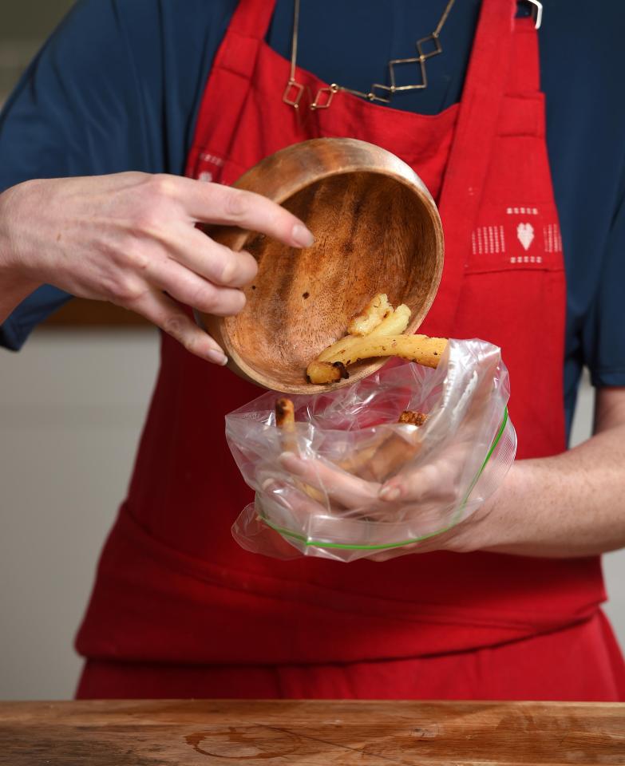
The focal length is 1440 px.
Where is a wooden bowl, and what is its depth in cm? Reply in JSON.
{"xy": [339, 260], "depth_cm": 87.1}
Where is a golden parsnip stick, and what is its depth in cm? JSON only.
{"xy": [394, 349], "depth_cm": 81.8}
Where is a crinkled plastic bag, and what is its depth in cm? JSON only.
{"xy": [377, 457], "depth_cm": 80.6}
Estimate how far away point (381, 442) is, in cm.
81.3
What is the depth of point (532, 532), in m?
0.911
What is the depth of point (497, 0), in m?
0.982
